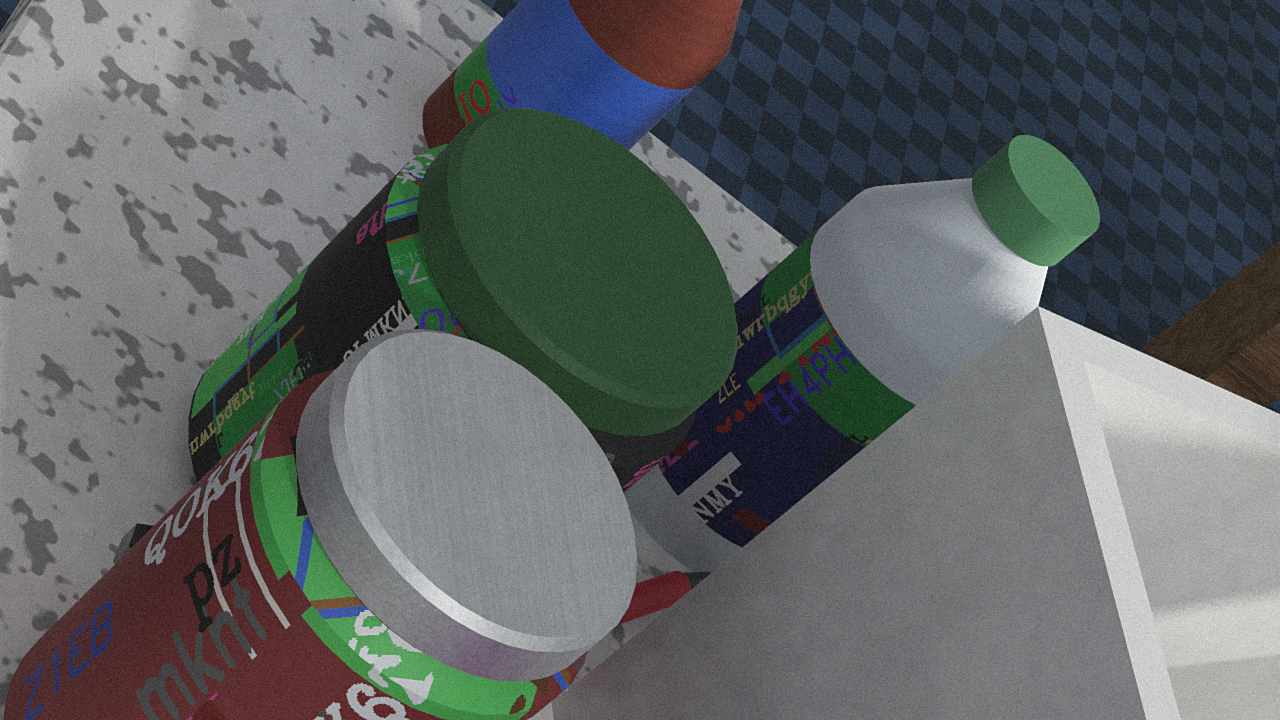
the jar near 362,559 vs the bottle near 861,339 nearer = the jar
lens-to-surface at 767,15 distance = 2.905 m
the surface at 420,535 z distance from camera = 0.574 m
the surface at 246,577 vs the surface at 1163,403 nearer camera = the surface at 246,577
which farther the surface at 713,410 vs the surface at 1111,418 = the surface at 713,410
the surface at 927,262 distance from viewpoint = 0.765 m
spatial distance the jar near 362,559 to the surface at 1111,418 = 0.187 m
